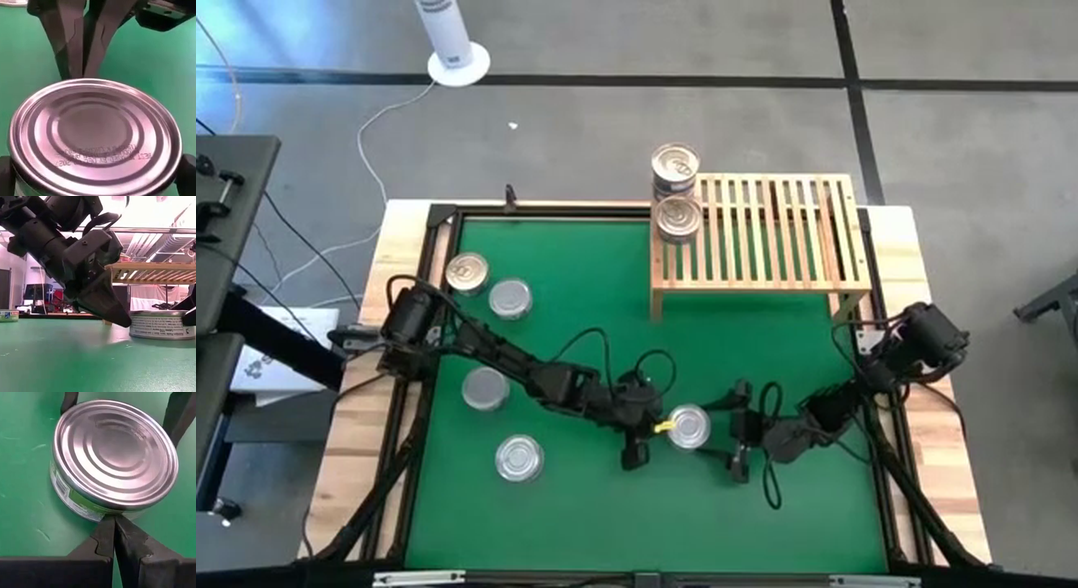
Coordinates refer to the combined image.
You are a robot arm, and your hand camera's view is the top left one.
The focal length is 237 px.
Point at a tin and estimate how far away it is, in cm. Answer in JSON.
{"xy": [94, 162], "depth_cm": 9.4}
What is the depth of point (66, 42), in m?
0.142
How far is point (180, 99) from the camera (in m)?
0.185
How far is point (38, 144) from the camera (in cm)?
10.0
